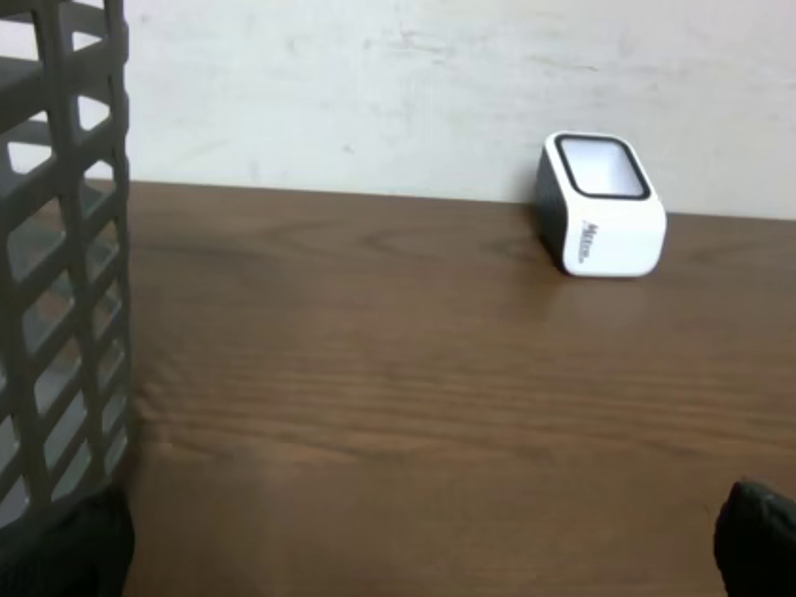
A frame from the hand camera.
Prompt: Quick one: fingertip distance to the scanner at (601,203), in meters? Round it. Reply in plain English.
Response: The scanner at (601,203) lies roughly 0.43m from the fingertips.

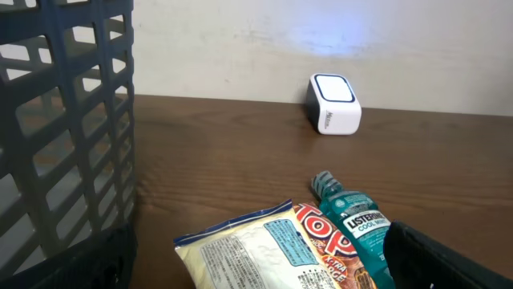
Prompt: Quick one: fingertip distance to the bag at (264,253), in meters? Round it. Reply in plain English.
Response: The bag at (264,253) lies roughly 0.14m from the fingertips.

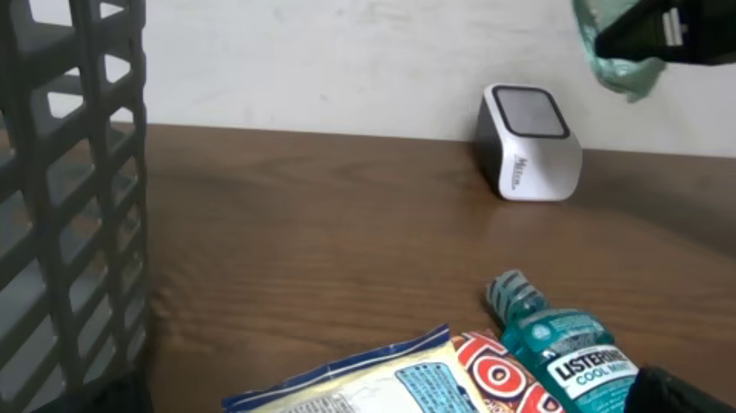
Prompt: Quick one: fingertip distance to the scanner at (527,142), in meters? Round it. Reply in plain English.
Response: The scanner at (527,142) lies roughly 0.43m from the fingertips.

